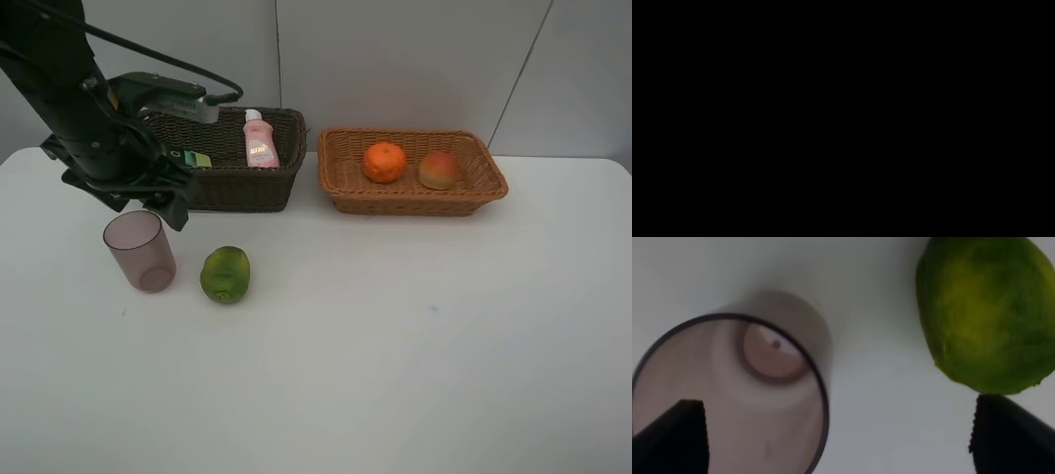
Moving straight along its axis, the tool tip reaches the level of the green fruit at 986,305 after 5.4 cm.
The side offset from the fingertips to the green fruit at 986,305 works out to 5.8 cm right.
